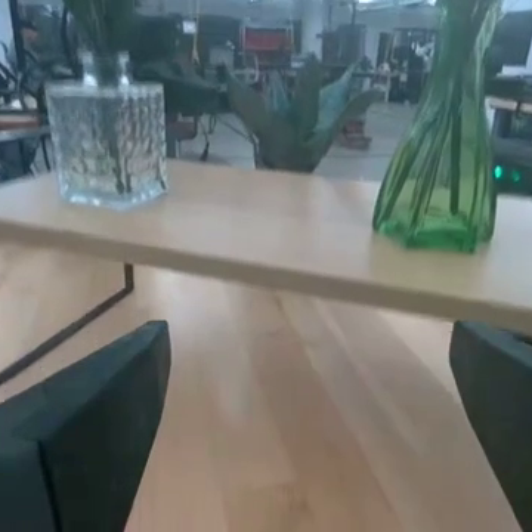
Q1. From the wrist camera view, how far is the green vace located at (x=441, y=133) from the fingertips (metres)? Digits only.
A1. 0.179

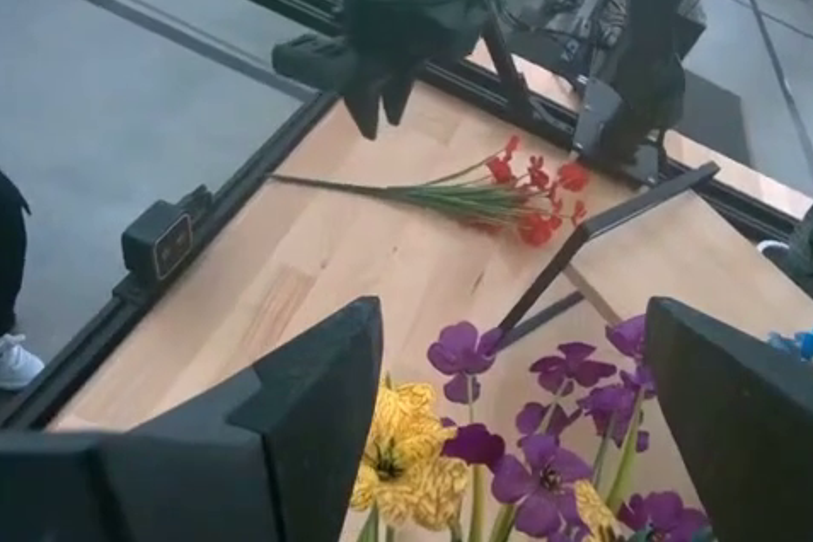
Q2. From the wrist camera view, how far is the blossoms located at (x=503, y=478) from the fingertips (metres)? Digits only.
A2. 0.114

